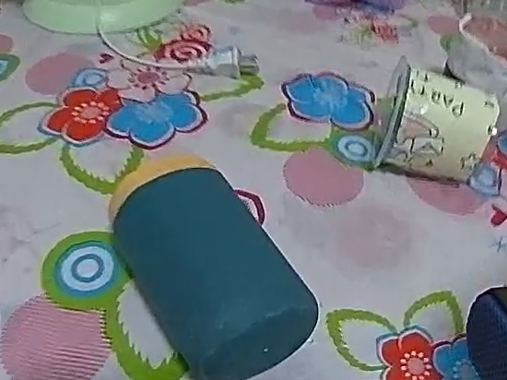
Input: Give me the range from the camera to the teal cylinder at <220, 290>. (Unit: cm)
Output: 23.1 cm
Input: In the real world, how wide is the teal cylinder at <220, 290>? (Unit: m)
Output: 0.064 m
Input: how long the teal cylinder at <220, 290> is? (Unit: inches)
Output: 4.5 in
